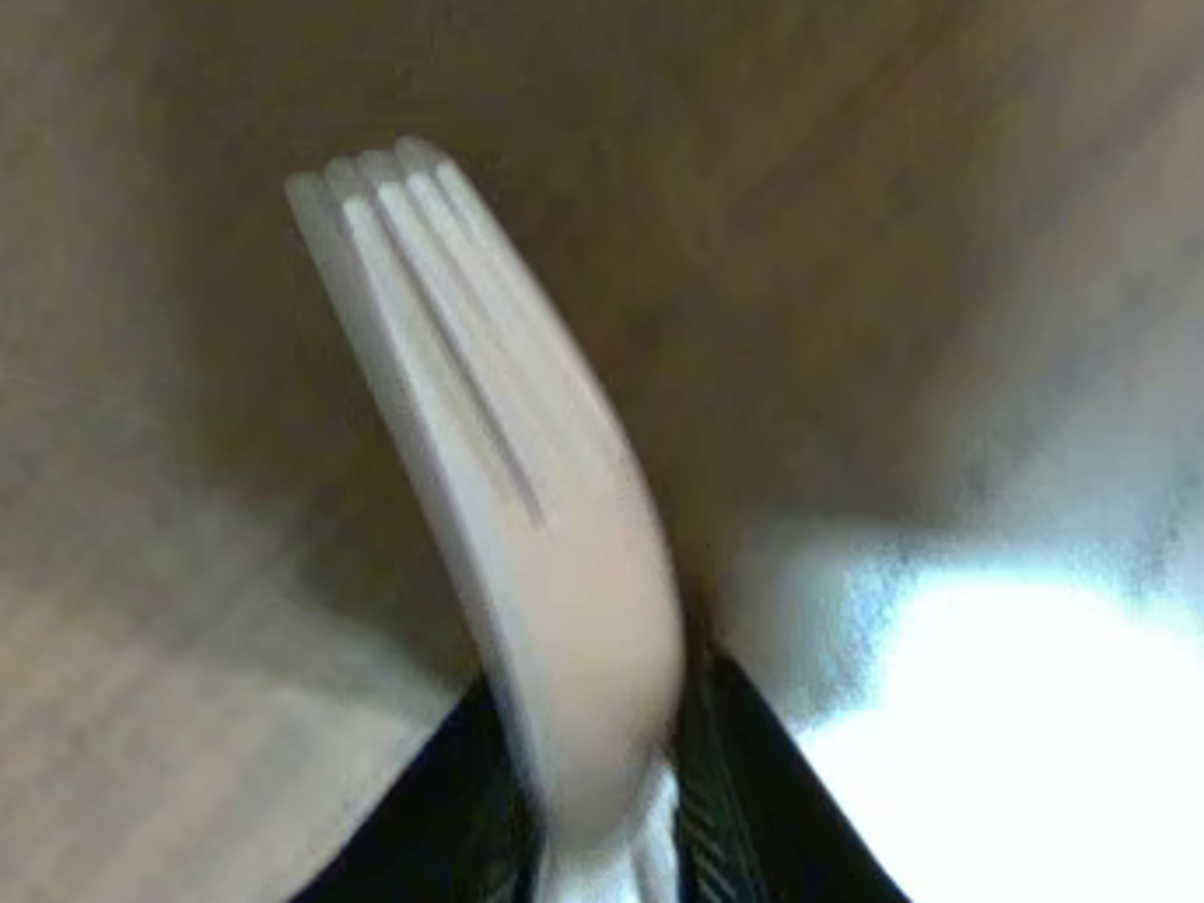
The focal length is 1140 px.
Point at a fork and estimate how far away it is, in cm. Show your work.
Pixel: (523, 467)
Endpoints: (391, 153), (646, 782)
Span in the image = √((646 − 391)² + (782 − 153)²) = 679 px
Physical span ≈ 5.3 cm
Depth = focal length × physical span / span in the image = 1140 × 5.3 / 679 = 8.9 cm
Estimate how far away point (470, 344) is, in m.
0.083
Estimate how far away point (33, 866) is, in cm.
10.5
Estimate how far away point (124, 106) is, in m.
0.084
